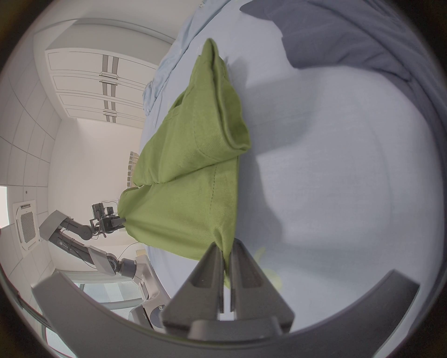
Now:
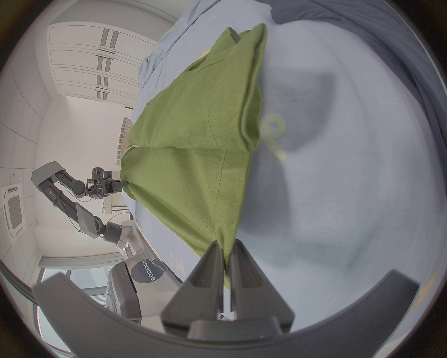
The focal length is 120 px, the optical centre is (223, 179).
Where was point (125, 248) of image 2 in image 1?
[141, 284]
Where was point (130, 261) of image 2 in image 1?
[148, 305]
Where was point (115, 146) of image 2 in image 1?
[128, 166]
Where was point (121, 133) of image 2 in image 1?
[129, 171]
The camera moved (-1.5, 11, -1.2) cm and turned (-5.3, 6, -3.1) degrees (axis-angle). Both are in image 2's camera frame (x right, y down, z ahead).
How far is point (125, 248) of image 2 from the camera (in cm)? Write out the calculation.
Same point in image 1: (141, 284)
Lens distortion: too large to triangulate
Estimated depth ≈ 34.1 cm
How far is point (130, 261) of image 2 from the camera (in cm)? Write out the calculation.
Same point in image 1: (148, 305)
Lens distortion: too large to triangulate
Estimated depth ≈ 20.8 cm
